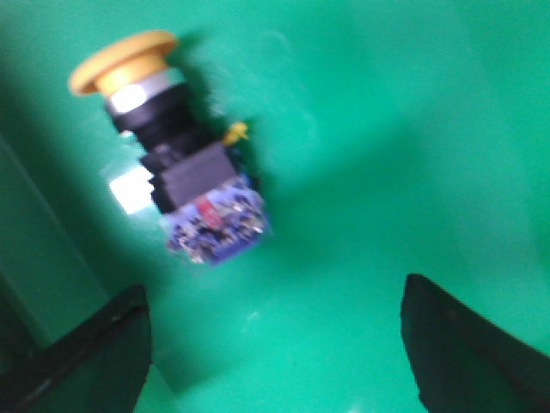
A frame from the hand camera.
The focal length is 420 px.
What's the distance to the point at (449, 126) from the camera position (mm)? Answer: Its depth is about 172 mm.
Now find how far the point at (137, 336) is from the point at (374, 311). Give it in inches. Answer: They're about 4.4 in apart.
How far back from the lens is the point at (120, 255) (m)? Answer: Somewhere near 0.177 m.
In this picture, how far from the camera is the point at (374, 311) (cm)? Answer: Depth: 18.3 cm.
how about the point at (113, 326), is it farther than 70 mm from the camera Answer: yes
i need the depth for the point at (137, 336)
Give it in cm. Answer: I'd estimate 10.2 cm.
